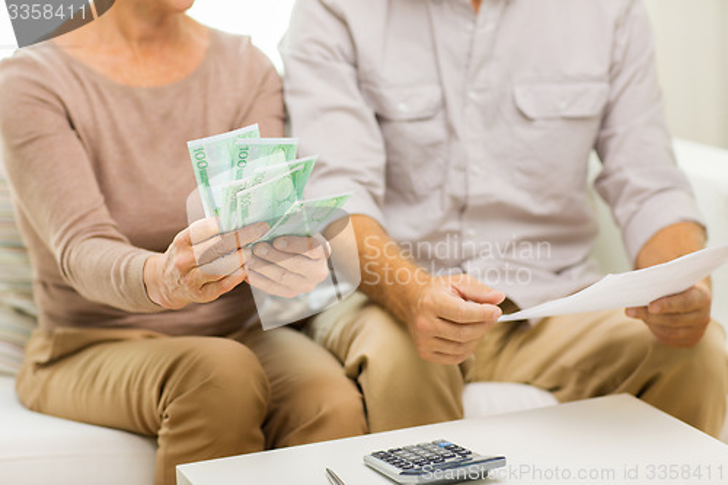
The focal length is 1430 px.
Is the shirt chest pocket seen at 555,139 more than 0.3 m wide, edge to edge? Yes or no?
no
What's the end-to-end length of the shirt chest pocket seen at 555,139? No need to be exact.
0.2 m.
Farther one, the shirt chest pocket seen at 555,139 or the calculator?
I'd go with the shirt chest pocket.
Let me know the depth of the fan of euro banknotes. No need to be exact.
About 1.4 m from the camera.
